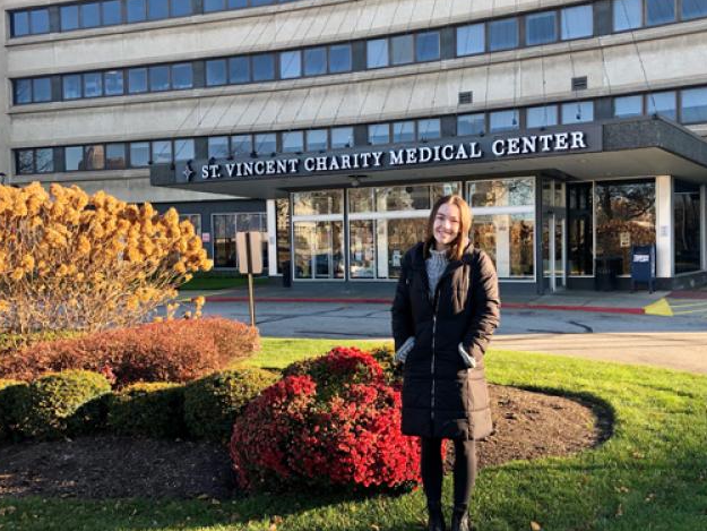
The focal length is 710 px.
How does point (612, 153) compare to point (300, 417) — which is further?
point (612, 153)

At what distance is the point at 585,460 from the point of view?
5405 mm

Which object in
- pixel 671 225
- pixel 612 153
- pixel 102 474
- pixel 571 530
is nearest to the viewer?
pixel 571 530

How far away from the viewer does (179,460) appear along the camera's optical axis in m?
5.78

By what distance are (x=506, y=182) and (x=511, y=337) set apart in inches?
394

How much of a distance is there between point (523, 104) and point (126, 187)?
21.4 meters

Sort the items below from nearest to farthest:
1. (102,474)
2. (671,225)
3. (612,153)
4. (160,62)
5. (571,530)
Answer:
1. (571,530)
2. (102,474)
3. (612,153)
4. (671,225)
5. (160,62)

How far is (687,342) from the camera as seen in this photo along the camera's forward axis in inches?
477

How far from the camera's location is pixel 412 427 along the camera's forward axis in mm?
4176

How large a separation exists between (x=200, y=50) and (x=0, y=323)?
30.0 m

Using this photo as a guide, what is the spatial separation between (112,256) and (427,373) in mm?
6433

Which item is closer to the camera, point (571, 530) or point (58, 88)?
point (571, 530)

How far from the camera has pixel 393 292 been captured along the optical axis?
2287 centimetres

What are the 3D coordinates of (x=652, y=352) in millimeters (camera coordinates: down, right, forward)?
(1356, 4645, 11115)

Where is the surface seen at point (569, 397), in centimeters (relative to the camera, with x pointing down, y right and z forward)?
(140, 229, 755)

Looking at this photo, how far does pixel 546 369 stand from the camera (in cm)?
906

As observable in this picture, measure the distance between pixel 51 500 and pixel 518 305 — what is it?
15391 mm

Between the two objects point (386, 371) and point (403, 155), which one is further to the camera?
point (403, 155)

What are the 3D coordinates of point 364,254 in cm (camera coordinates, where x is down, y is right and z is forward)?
(-39, 39, 2472)

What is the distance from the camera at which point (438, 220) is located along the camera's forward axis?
4308 mm

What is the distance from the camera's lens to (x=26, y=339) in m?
8.80

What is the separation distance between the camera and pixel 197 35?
3628 cm

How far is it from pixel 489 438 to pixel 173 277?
6.37m
